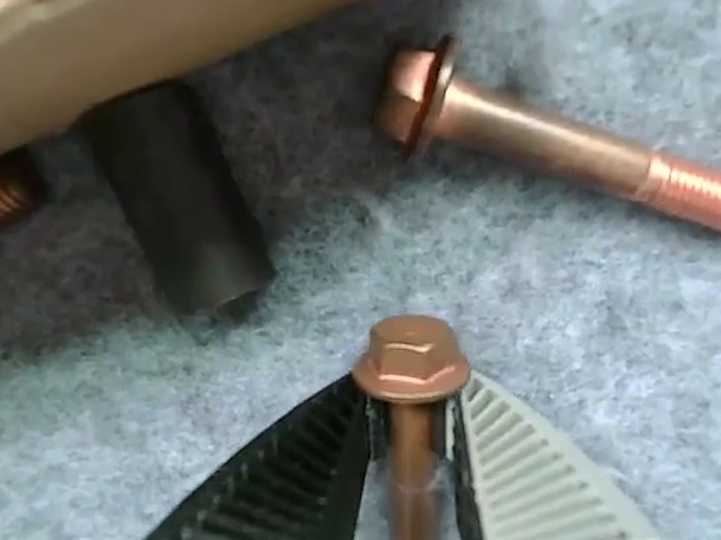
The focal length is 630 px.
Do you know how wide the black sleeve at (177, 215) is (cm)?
1.6 centimetres
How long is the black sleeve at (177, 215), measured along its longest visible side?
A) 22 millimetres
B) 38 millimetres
B)
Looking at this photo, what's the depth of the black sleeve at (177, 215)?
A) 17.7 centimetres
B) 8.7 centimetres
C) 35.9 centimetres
B)
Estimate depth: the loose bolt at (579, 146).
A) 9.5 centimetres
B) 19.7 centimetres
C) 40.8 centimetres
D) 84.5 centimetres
A)
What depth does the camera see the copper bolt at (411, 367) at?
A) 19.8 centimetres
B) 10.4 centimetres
B)
